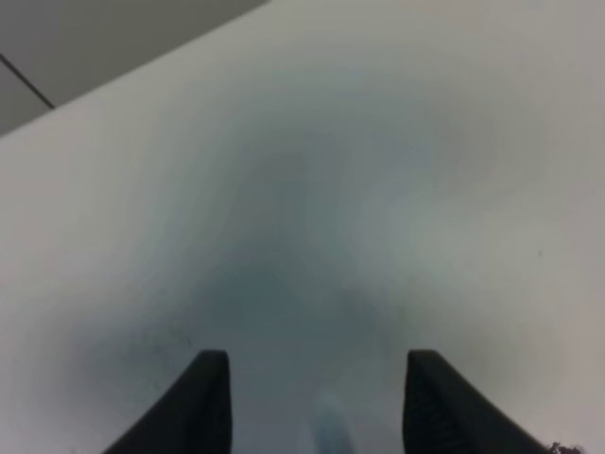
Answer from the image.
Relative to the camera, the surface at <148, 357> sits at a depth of 201 millimetres.
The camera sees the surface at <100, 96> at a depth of 217 millimetres.
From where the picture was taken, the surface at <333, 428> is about 197 millimetres away.
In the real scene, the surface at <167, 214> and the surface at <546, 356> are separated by 143 millimetres, point to point.
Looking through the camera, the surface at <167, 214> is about 210 millimetres away.
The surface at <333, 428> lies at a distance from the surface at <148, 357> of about 68 millimetres.
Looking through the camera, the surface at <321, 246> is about 208 millimetres away.
